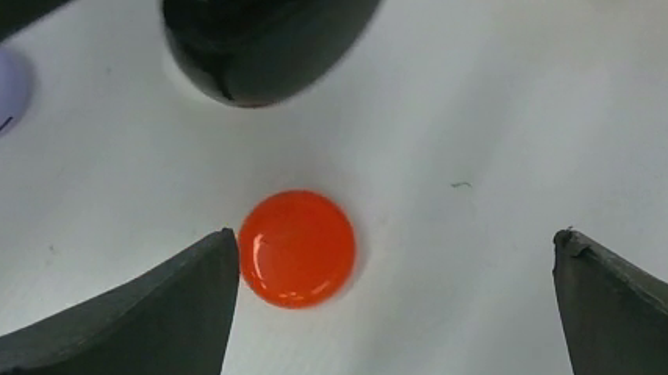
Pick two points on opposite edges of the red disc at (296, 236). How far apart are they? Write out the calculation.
Physical size ≈ 4.7 cm
Edges: (293, 191), (303, 308)
Size in pixels = √((303 - 293)² + (308 - 191)²) = 117 px
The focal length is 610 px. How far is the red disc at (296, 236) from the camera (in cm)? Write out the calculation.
Distance = focal length · physical size / size in pixels = 610 · 4.7 / 117 = 24.5 cm
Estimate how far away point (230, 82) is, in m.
0.10
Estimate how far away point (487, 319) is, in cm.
26.7
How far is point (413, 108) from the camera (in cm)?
28.3
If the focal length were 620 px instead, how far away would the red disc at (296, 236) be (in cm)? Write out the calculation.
Distance = focal length · physical size / size in pixels = 620 · 4.7 / 117 = 24.9 cm
